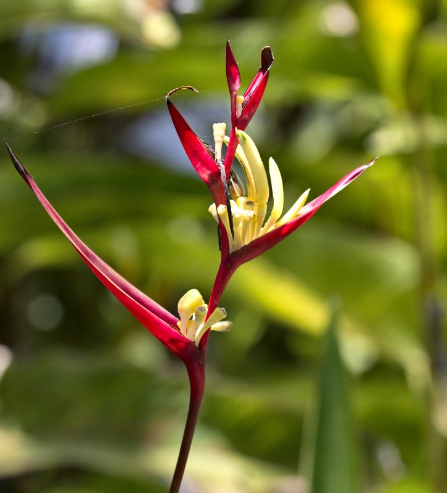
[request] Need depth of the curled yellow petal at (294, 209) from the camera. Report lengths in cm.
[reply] It's 44.9 cm away.
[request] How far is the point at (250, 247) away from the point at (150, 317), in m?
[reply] Somewhere around 0.050 m.
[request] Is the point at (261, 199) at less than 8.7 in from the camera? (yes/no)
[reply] No
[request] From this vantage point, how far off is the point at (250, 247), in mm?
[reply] It's about 437 mm away.
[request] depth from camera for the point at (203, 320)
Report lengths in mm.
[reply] Roughly 442 mm from the viewpoint.
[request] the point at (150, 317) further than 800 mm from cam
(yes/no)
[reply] No
